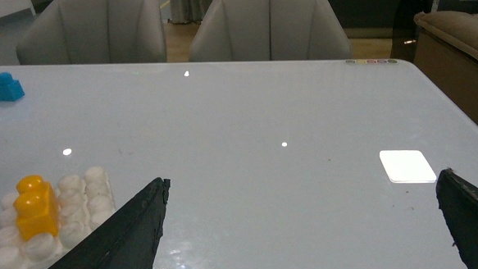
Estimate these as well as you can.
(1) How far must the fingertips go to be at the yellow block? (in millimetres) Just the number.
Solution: 376
